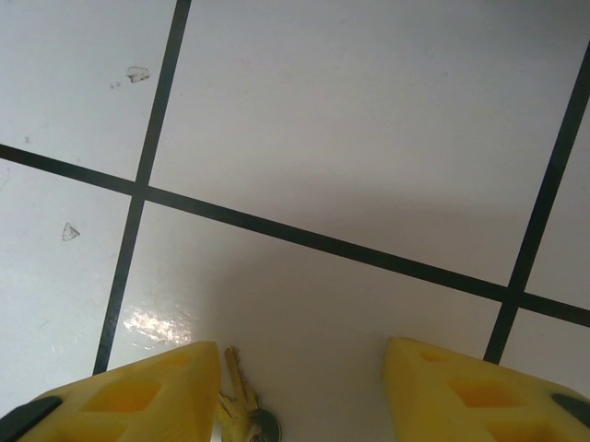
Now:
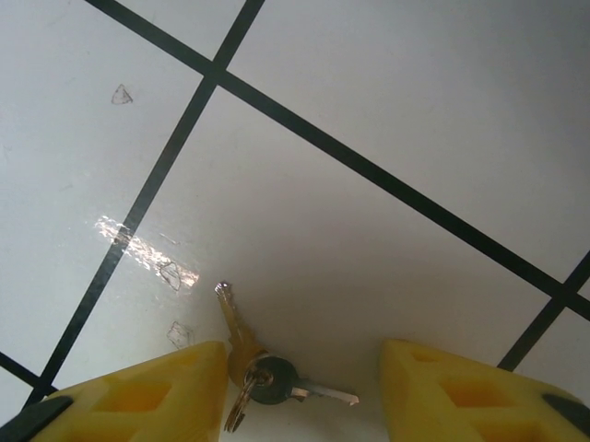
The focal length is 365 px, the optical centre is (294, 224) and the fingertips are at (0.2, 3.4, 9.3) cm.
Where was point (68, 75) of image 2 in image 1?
[22, 228]
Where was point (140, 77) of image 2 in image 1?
[80, 212]
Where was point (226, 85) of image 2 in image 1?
[152, 198]
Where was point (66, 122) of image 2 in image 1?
[30, 267]
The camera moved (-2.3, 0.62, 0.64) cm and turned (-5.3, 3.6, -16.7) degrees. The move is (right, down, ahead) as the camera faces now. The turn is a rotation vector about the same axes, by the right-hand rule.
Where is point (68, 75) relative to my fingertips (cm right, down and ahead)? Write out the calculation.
Same point in image 1: (22, 228)
Lens distortion: small
Corrected for the turn = (22, 228) rotated by (5.3, -3.6, 16.7) degrees = (-3, 107)
Shift in x = -3 - 68 = -71 px
Pixels from centre = -3 - 294 = -297 px
Depth = (focal length · move right - pixels from centre · move ahead) / shift = (365 · (-2.3) - (-297) · 0.64) / (-71) = (-839.5 - (-190.08)) / (-71) = -649.42 / (-71) = 9.1 cm
Right of the camera = (x - centre x) · depth / focal length = (68 - 294) · 9.1 / 365 = -5.6 cm
Down from the camera = (y - centre y) · depth / focal length = (75 - 224) · 9.1 / 365 = -3.7 cm
From the fingertips = (right, down, depth) - fingertips = (-5.6, -3.7, 9.1) - (0.2, 3.4, 9.3) = (-5.8, -7.1, -0.2) cm
Is that point where the fingertips would close? no
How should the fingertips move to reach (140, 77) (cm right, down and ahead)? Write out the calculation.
Same point in image 1: (80, 212)
Lens distortion: small
Corrected for the turn = (80, 212) rotated by (5.3, -3.6, 16.7) degrees = (63, 109)
Shift in x = 63 - 140 = -77 px
Pixels from centre = 63 - 294 = -231 px
Depth = (focal length · move right - pixels from centre · move ahead) / shift = (365 · (-2.3) - (-231) · 0.64) / (-77) = (-839.5 - (-147.84)) / (-77) = -691.66 / (-77) = 9.0 cm
Right of the camera = (x - centre x) · depth / focal length = (140 - 294) · 9.0 / 365 = -3.8 cm
Down from the camera = (y - centre y) · depth / focal length = (77 - 224) · 9.0 / 365 = -3.6 cm
From the fingertips = (right, down, depth) - fingertips = (-3.8, -3.6, 9.0) - (0.2, 3.4, 9.3) = (-4.0, -7.0, -0.3) cm
Is that point where the fingertips would close? no
